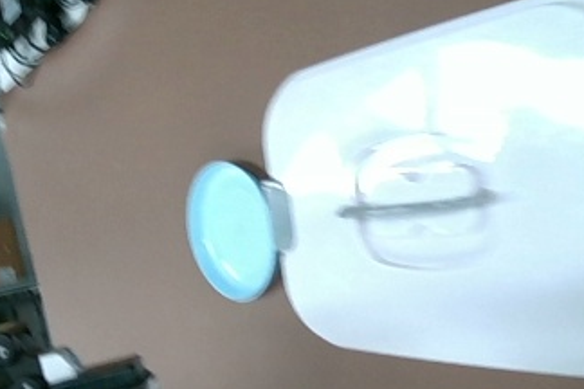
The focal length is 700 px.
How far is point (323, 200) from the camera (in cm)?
58.2
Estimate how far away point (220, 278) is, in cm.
95.8
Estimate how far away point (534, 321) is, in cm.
45.4
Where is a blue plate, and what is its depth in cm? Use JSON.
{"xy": [228, 213], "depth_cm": 91.8}
